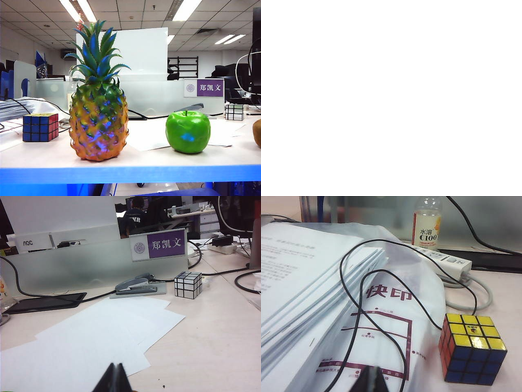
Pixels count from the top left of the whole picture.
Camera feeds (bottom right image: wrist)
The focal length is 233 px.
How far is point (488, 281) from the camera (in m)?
0.51
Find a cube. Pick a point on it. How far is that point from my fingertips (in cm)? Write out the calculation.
Where the fingertips would meet: pixel (372, 370), depth ≈ 9.5 cm
Cube: pixel (472, 349), depth ≈ 24.9 cm
Ahead = object depth - fingertip depth = 24.9 - 9.5 = 15.4 cm
Right of the fingertips ≈ 9.1 cm
Down from the fingertips ≈ 3.9 cm
Total distance = sqrt(ahead^2 + right^2 + down^2) = sqrt(15.4^2 + 9.1^2 + 3.9^2) = 18.3 cm
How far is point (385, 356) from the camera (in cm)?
27.0
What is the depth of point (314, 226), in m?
0.50
